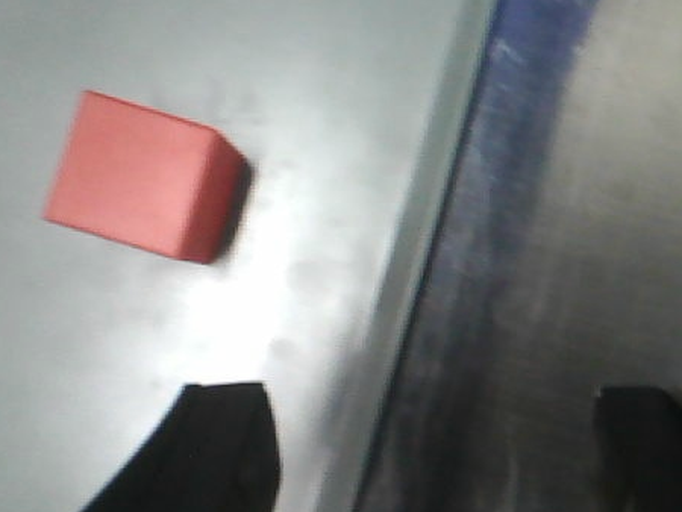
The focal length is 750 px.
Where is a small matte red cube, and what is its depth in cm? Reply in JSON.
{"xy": [138, 177], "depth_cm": 19.4}
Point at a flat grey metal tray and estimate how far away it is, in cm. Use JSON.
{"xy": [314, 84], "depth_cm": 24.1}
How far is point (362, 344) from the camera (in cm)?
23.5
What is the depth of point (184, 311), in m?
0.232
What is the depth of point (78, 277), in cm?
23.6
